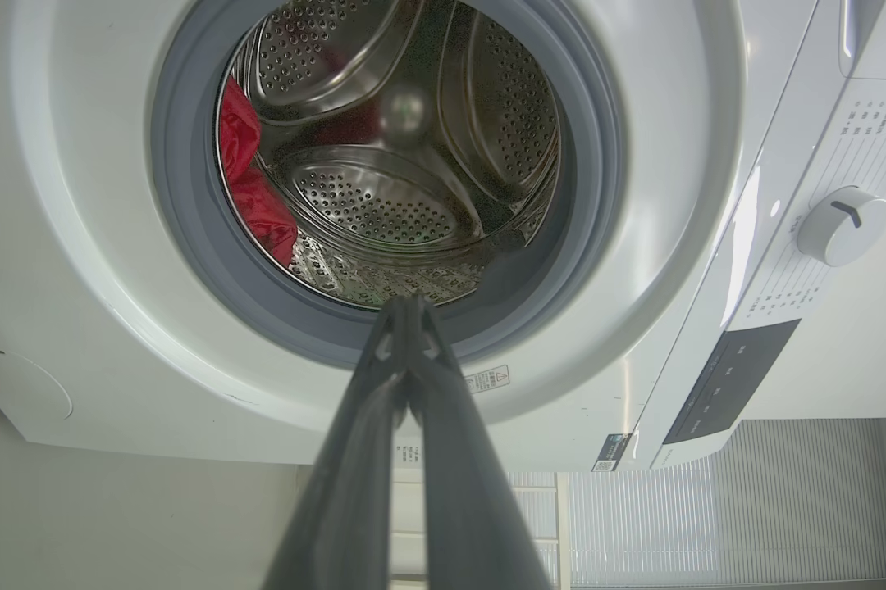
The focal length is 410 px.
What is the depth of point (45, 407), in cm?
43.3
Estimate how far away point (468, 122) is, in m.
0.622
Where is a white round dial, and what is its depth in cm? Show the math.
Position in the image: (842, 226)
Edges: (825, 263), (861, 189)
Size in the image = √((861 - 825)² + (263 - 189)²) = 82 px
Actual size ≈ 5.5 cm
Distance = focal length × actual size / size in the image = 410 × 5.5 / 82 = 27.5 cm
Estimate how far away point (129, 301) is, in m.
0.359
